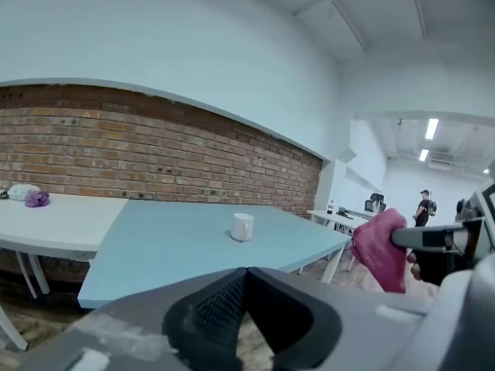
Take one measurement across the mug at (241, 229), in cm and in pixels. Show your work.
True span ≈ 9.9 cm
Endpoints: (240, 240), (243, 213)
Span in the image = √((243 − 240)² + (240 − 213)²) = 27 px
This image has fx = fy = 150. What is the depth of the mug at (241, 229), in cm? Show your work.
Distance = focal length × true span ÷ span in the image = 150 × 9.9 ÷ 27 = 55.0 cm
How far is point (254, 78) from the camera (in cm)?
89.7
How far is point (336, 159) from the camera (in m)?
1.554
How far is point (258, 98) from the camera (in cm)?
94.7
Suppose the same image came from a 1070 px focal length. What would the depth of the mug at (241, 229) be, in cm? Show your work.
Distance = focal length × true span ÷ span in the image = 1070 × 9.9 ÷ 27 = 392.3 cm
